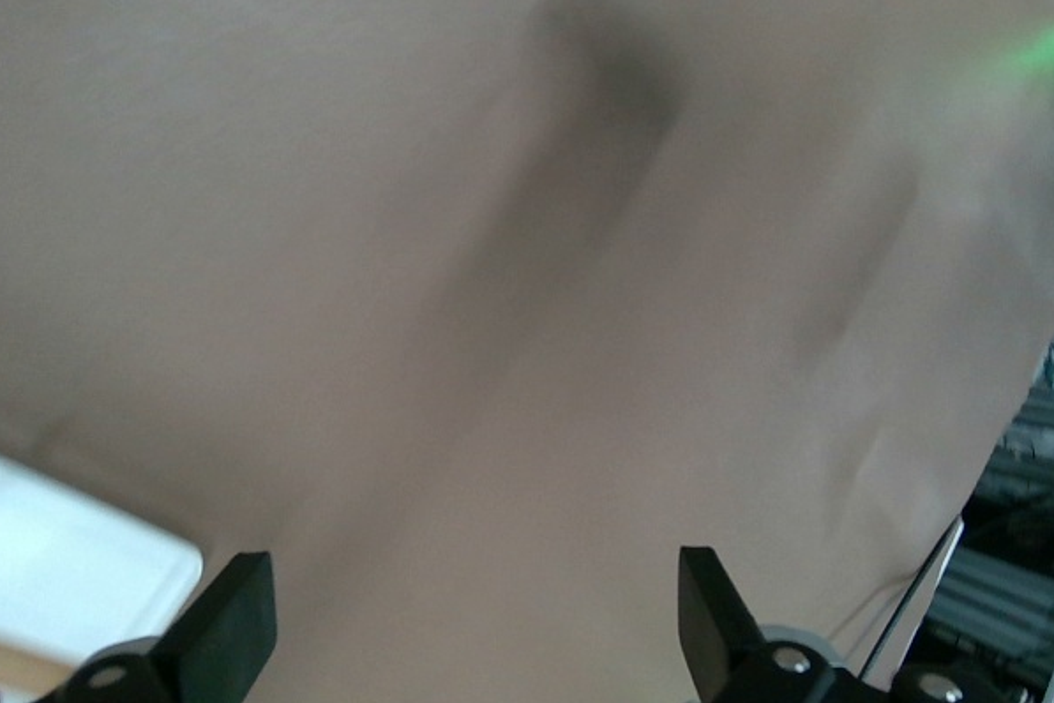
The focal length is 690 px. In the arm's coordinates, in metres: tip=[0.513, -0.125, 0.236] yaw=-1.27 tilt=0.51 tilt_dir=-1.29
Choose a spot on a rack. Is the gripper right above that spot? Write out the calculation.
Rack: pixel (41, 553)
Going straight down, the gripper lands at: (288, 382)
Offset right in the image ≈ -0.118 m
Offset up in the image ≈ -0.065 m
Image right, in the arm's axes = (cos(yaw), sin(yaw)) = (cos(-1.27), sin(-1.27)) = (0.296, -0.955)
Image up, in the arm's axes = (-sin(yaw), cos(yaw)) = (0.955, 0.296)
Move = offset right × image right + offset up × image up = -0.118 × (0.296, -0.955) + (-0.065) × (0.955, 0.296) = (-0.097, 0.093) m
New position = tip + move = (0.513, -0.125) + (-0.097, 0.093) = (0.416, -0.032) m
Distance to move = √((-0.097)² + 0.093²) = 0.134 m
Lined up (within 0.02 m)? 0.134 ≥ 0.02, so no
